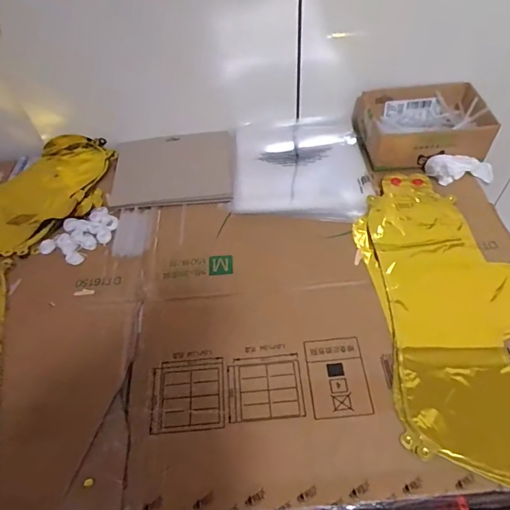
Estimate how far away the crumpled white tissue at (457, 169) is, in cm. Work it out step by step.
Opposite edges: (424, 170), (492, 170)
Actual span ≈ 10.7 cm
Span in the image = 492 - 424 = 68 px
Focal length ≈ 400 px
Distance from the camera = focal length · actual span / span in the image = 400 · 10.7 / 68 = 62.9 cm
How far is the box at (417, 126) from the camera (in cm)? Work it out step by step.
Opposite edges: (355, 132), (497, 120)
Actual span ≈ 23.4 cm
Span in the image = √((497 - 355)² + (132 - 120)²) = 143 px
Distance from the camera = focal length · actual span / span in the image = 400 · 23.4 / 143 = 65.5 cm
